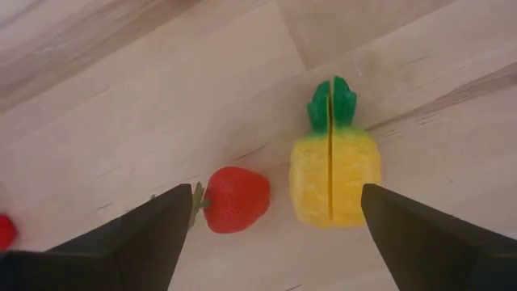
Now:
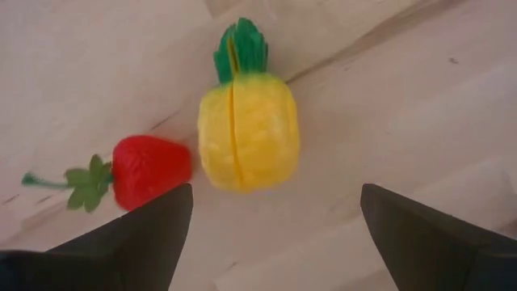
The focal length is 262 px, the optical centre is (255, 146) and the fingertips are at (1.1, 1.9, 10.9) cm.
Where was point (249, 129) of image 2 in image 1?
[345, 177]
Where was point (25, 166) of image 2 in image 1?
[122, 181]
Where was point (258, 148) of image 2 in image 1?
[351, 194]
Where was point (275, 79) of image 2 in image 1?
[366, 135]
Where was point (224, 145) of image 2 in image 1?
[320, 188]
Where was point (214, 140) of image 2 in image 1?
[310, 182]
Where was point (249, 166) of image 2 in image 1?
[340, 209]
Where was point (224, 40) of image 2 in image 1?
[321, 97]
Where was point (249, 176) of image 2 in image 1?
[338, 217]
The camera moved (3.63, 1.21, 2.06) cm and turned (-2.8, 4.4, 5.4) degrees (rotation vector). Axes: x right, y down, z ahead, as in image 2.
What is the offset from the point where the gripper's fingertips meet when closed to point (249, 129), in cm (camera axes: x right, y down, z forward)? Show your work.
In image 1: (345, 177)
Lens distortion: small
Corrected for the turn = (345, 177) rotated by (2.8, -4.4, -5.4) degrees = (325, 156)
Parallax in x = 325 − 249 = 76 px
Pixels from centre = 325 − 255 = 70 px
Depth = (focal length × move right − pixels from centre × move ahead) / parallax = (262 × 3.63 − 70 × 2.06) / 76 = (951.06 − 144.2) / 76 = 806.86 / 76 = 10.6 cm
Right of the camera = (x − centre x) × depth / focal length = (249 − 255) × 10.6 / 262 = -0.2 cm
Down from the camera = (y − centre y) × depth / focal length = (129 − 146) × 10.6 / 262 = -0.7 cm
From the fingertips = (right, down, depth) − fingertips = (-0.2, -0.7, 10.6) − (1.1, 1.9, 10.9) = (-1.3, -2.6, -0.3) cm
If I closed now, would that point be between the fingertips? no
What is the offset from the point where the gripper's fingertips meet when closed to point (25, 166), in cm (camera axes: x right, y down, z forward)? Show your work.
In image 1: (122, 181)
Lens distortion: small
Corrected for the turn = (122, 181) rotated by (2.8, -4.4, -5.4) degrees = (100, 183)
Parallax in x = 100 − 25 = 75 px
Pixels from centre = 100 − 255 = -155 px
Depth = (focal length × move right − pixels from centre × move ahead) / parallax = (262 × 3.63 − (-155) × 2.06) / 75 = (951.06 − (-319.3)) / 75 = 1270.36 / 75 = 16.9 cm
Right of the camera ≈ -15.1 cm
Down from the camera ≈ 1.3 cm
From the fingertips = (right, down, depth) − fingertips = (-15.1, 1.3, 16.9) − (1.1, 1.9, 10.9) = (-16.2, -0.6, 6.0) cm
If I closed now, would that point be between the fingertips? no
